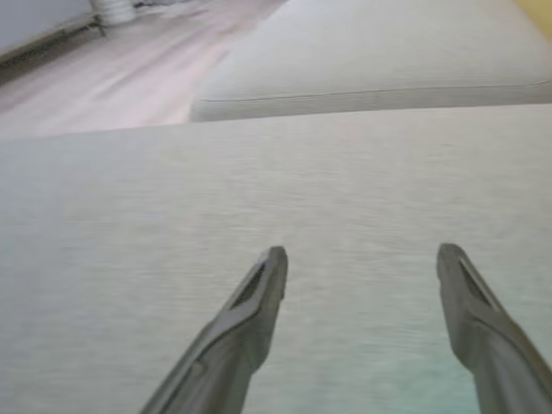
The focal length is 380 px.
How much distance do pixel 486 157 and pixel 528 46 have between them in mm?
376

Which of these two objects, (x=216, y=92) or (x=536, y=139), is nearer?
(x=536, y=139)

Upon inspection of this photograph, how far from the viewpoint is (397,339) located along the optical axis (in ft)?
0.474

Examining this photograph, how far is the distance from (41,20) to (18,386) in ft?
9.136

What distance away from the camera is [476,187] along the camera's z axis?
0.679ft

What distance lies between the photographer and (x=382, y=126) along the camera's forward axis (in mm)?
295

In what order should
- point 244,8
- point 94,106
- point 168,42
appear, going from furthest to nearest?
point 244,8
point 168,42
point 94,106

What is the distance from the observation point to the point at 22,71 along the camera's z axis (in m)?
2.445

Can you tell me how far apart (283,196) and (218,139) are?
0.117 metres

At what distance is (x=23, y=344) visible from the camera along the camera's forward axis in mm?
192

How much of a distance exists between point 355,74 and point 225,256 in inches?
14.85

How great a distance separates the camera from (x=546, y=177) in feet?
0.663

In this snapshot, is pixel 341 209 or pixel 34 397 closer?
pixel 34 397

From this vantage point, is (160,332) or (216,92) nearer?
(160,332)

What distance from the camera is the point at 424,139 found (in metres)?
0.266

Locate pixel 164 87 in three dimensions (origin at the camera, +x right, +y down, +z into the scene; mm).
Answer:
(-457, -505, 1744)

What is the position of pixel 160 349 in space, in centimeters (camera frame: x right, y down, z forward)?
(-4.8, 6.1, 17.0)

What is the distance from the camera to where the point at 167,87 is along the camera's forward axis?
173.8 cm

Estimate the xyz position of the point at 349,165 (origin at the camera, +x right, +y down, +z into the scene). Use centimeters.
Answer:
(5.0, -2.8, 25.4)

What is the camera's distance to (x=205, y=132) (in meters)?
0.355

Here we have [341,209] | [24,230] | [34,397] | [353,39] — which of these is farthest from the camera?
[353,39]

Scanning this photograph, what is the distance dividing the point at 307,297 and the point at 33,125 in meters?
1.804

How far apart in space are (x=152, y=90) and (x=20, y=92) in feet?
2.656
